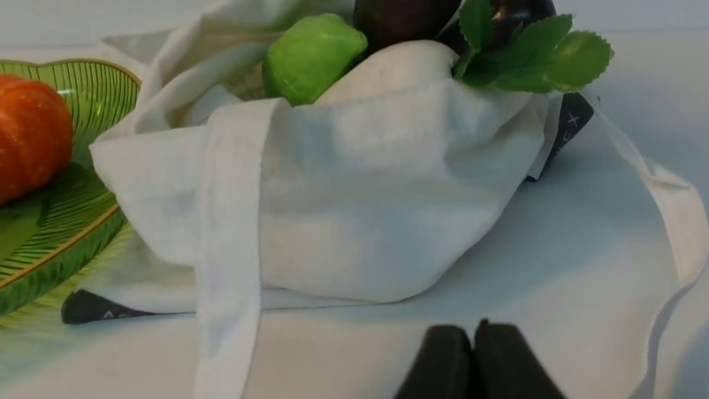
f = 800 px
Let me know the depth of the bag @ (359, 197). 0.339m
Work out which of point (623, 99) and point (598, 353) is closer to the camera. point (598, 353)
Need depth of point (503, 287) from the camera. 0.362m
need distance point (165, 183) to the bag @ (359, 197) 0.079m
